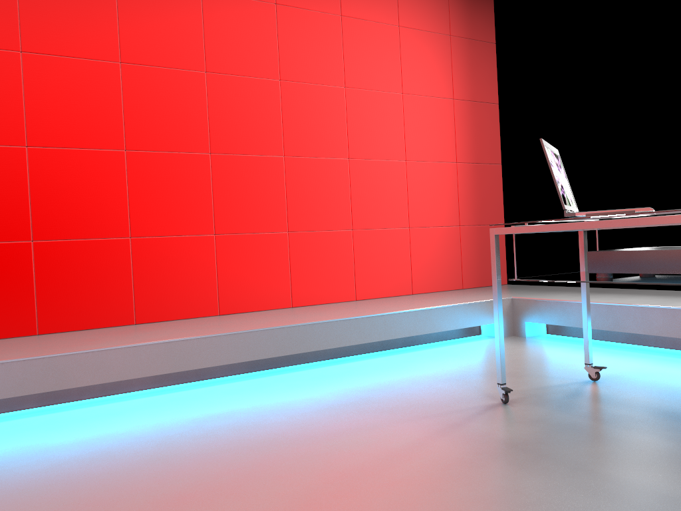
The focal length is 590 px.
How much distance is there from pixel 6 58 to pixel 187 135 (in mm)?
1001

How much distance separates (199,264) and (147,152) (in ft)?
2.38

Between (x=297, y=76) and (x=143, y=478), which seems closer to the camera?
(x=143, y=478)

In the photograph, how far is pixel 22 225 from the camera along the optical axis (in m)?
3.10

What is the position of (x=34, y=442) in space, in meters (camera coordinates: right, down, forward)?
(-1.08, 0.66, 2.09)

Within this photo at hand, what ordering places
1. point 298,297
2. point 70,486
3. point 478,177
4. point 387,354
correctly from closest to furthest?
point 70,486
point 387,354
point 298,297
point 478,177

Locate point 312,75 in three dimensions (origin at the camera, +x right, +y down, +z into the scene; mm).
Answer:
(-192, -1221, 4002)

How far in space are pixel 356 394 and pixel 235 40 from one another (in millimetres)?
2409

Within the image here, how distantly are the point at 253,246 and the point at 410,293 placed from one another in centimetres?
130

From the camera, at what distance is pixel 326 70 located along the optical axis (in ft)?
13.3

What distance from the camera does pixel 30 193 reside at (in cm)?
313

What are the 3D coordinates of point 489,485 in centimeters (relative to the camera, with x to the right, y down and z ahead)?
(38, 59, 152)

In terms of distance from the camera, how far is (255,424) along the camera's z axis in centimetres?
216

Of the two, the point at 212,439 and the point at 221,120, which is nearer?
the point at 212,439

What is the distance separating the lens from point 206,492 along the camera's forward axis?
5.16ft

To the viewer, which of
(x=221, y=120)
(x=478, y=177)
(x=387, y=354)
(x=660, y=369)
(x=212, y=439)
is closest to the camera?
(x=212, y=439)

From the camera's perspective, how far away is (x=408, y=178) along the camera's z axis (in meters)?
4.41

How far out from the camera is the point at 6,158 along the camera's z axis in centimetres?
307

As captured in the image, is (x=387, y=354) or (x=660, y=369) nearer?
(x=660, y=369)

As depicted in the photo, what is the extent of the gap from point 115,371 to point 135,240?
103cm

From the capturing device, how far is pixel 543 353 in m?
3.20

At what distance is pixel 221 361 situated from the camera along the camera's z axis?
2817 mm

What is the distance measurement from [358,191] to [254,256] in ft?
2.99
